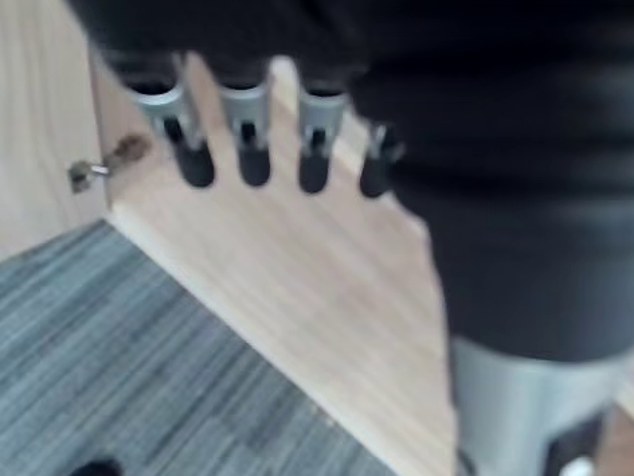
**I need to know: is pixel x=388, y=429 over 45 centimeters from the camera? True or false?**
True.

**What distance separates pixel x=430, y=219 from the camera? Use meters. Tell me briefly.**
Relative to the camera, pixel x=430, y=219 sits at a depth of 0.054 meters.

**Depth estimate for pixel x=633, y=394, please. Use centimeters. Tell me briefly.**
Seen from the camera, pixel x=633, y=394 lies at a depth of 26.1 centimeters.

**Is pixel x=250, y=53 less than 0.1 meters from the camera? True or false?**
True.

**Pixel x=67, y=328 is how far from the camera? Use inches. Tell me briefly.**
The distance between the lens and pixel x=67, y=328 is 20.6 inches.

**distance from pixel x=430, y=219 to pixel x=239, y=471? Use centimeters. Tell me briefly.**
The distance separating pixel x=430, y=219 and pixel x=239, y=471 is roughly 59.4 centimeters.

